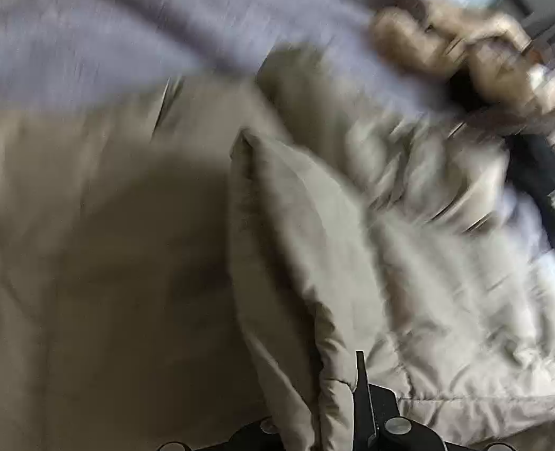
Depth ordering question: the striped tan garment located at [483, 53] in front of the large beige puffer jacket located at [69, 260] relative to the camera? No.
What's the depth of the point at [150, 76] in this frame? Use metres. 0.232m.
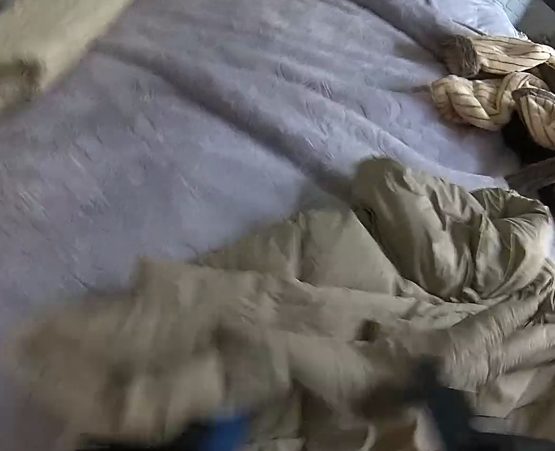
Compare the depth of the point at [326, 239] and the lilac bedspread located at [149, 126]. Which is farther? The lilac bedspread located at [149, 126].
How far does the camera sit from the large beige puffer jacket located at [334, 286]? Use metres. 0.225m.
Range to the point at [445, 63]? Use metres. 0.548m.
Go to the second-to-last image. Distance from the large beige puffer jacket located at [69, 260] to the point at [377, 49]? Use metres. 0.449m.
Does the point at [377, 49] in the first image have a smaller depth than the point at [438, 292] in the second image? No.
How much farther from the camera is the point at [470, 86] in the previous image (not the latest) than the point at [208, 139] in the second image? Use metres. 0.073m.
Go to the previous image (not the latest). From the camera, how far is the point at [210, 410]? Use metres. 0.115m.
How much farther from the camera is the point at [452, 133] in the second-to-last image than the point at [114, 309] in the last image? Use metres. 0.083m.
